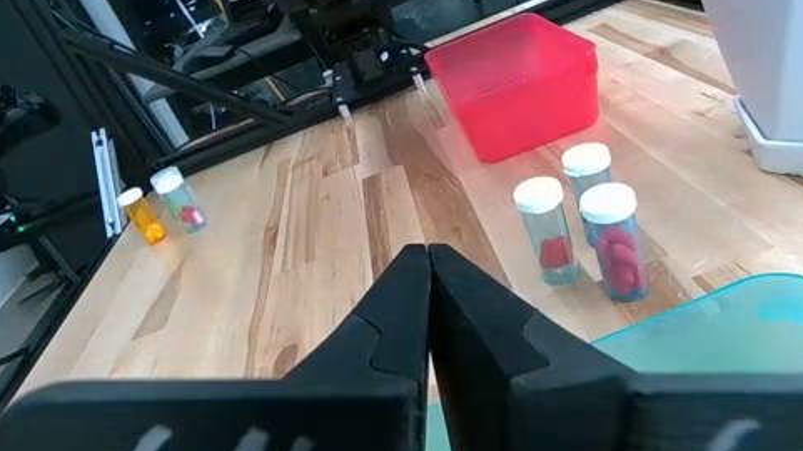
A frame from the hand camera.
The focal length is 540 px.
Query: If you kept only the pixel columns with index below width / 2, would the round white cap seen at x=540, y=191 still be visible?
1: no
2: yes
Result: 1: no
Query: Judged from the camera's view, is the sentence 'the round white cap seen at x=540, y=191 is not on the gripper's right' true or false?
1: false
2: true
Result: 1: false
